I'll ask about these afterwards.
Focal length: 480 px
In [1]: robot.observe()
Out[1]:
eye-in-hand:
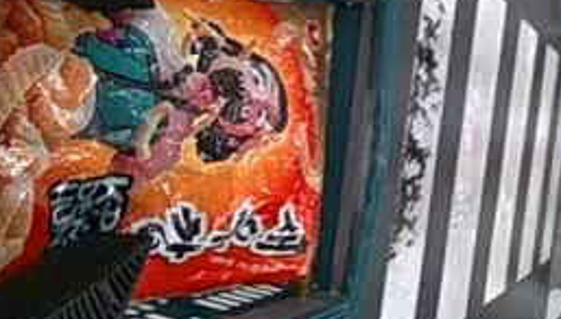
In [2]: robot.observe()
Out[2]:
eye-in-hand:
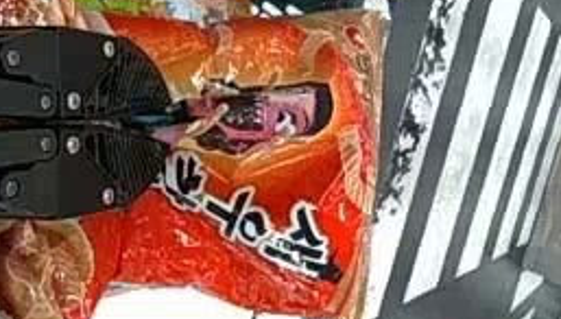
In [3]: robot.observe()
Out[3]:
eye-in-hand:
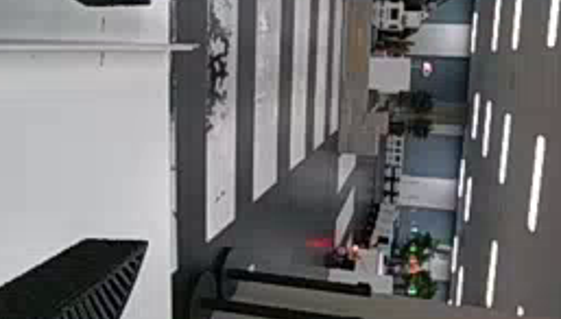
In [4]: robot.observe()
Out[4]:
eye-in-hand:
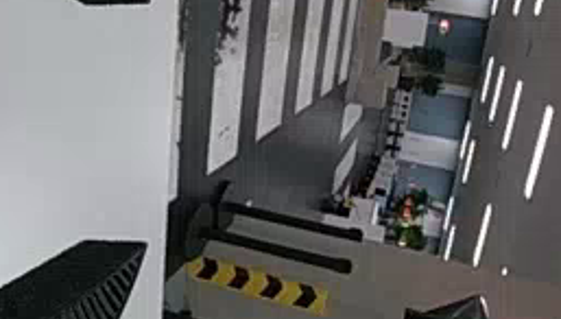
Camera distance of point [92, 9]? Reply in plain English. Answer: Somewhere near 0.485 m.
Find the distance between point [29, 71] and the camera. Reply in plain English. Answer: It's 0.432 m away.
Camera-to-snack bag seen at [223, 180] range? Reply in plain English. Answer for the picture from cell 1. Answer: The snack bag seen at [223, 180] sits about 0.260 m away.
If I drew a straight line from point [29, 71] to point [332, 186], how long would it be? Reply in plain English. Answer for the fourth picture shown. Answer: Somewhere around 6.833 m.
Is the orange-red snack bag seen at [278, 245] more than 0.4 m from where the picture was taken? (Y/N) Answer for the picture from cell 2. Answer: N.
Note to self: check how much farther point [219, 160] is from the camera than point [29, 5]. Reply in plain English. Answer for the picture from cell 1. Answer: 0.071 m, approximately.
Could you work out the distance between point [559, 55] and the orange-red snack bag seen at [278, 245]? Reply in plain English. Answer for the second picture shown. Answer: ~5.073 m
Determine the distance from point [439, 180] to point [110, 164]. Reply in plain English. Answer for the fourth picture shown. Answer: Around 14.695 m, point to point.
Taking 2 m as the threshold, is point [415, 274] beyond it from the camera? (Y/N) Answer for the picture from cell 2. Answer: Y.
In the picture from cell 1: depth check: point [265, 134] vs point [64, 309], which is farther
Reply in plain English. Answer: Point [265, 134] is more distant.
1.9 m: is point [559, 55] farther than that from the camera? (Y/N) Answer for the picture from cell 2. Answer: Y.
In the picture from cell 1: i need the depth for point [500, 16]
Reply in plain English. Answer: Roughly 3.076 m.
